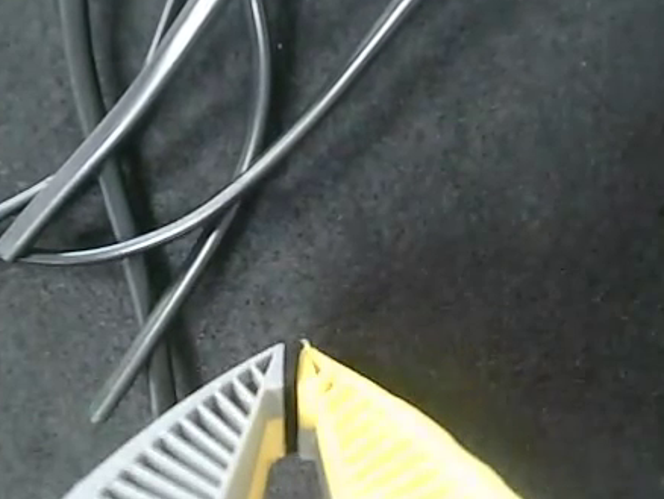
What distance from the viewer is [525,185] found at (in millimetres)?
120

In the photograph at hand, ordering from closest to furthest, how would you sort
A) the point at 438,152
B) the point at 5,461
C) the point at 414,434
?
the point at 414,434 < the point at 438,152 < the point at 5,461

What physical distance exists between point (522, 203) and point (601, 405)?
38mm

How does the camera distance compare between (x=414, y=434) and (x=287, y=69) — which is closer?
(x=414, y=434)

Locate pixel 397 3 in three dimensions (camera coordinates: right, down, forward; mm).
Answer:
(11, -43, 121)

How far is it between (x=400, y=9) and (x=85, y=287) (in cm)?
8.2

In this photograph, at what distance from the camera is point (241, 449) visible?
0.098 metres

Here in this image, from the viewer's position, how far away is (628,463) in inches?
4.72

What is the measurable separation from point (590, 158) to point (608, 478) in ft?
0.182

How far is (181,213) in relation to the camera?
134mm

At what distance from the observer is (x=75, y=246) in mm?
140

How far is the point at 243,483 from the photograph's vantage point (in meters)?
0.097

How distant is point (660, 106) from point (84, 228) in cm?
10.8

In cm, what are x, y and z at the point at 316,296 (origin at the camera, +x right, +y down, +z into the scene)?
(-0.3, 0.9, 12.9)

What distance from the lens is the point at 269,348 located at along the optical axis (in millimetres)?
133

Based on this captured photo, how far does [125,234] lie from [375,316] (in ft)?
0.167

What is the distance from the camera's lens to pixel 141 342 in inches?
5.20

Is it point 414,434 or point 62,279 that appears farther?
point 62,279

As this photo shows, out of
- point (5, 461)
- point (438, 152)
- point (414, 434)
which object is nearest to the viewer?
point (414, 434)

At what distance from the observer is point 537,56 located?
0.118 metres

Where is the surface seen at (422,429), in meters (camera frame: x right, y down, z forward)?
(0.013, 0.026, 0.101)

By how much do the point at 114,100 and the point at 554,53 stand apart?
82mm
